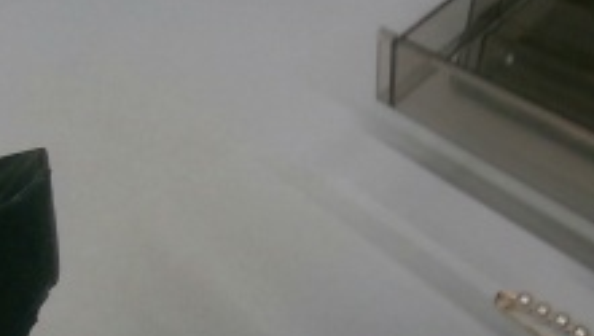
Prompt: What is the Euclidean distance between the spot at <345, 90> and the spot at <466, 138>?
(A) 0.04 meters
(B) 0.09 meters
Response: (B) 0.09 meters

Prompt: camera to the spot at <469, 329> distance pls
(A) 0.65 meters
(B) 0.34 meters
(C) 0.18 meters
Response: (C) 0.18 meters

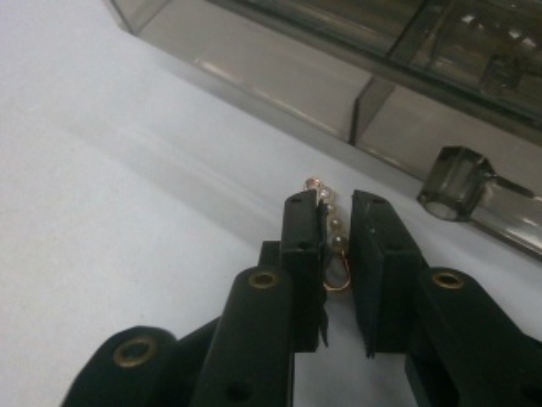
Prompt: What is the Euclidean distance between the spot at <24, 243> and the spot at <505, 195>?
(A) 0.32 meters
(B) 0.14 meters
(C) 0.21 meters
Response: (B) 0.14 meters

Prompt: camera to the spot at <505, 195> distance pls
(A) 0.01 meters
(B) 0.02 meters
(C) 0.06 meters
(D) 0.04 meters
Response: (C) 0.06 meters

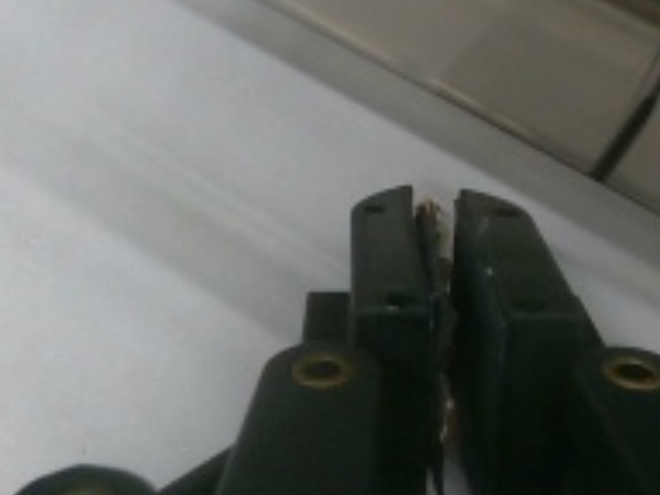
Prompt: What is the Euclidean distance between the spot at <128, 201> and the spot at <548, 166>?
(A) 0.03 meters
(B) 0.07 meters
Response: (B) 0.07 meters

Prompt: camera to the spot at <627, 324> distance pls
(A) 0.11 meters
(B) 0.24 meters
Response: (A) 0.11 meters

